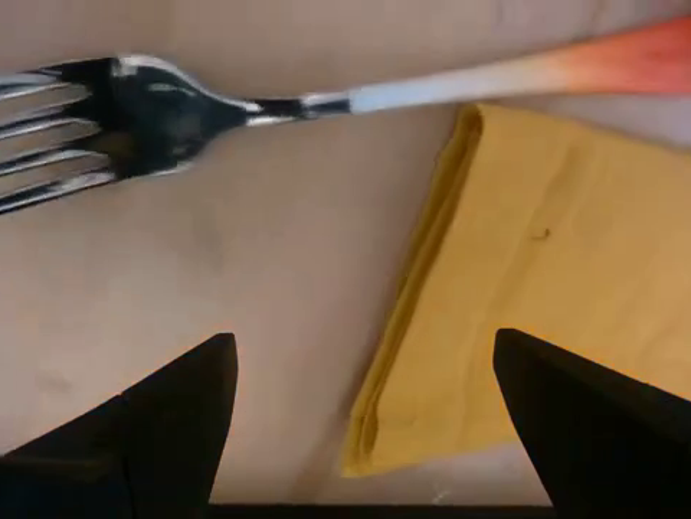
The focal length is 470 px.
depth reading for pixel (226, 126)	10.4 cm
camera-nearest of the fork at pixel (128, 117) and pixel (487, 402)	the fork at pixel (128, 117)
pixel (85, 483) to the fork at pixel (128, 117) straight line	7.4 cm
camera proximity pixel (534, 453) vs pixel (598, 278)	pixel (534, 453)
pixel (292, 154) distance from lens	11.3 cm
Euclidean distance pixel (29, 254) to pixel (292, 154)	6.6 cm
